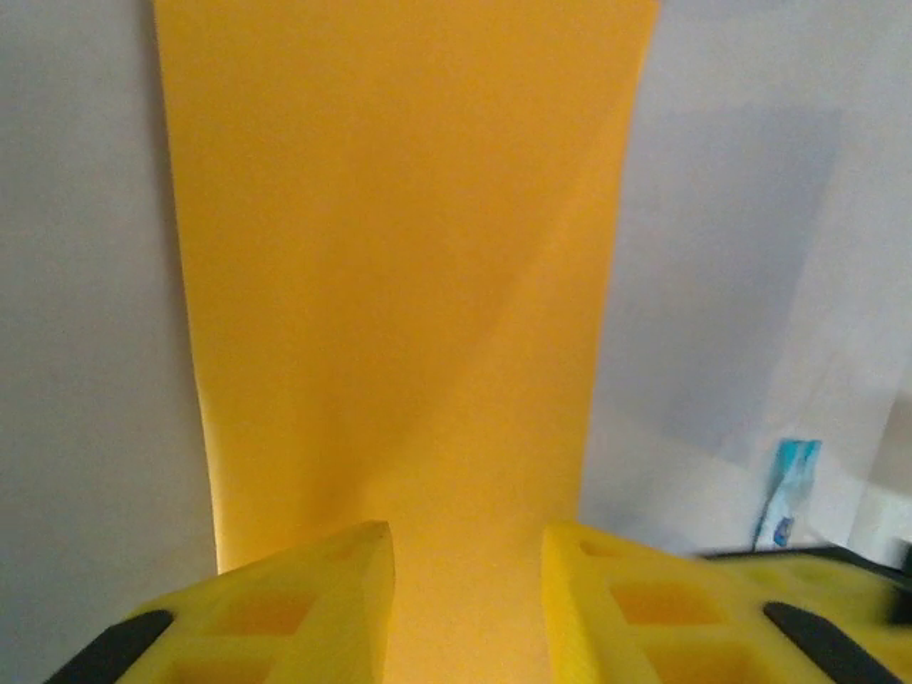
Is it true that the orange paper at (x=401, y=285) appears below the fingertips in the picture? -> no
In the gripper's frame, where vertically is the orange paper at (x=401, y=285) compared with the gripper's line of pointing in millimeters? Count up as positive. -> 39
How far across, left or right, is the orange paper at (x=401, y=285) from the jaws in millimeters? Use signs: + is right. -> -11
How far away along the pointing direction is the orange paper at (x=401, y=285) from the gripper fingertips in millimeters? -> 20
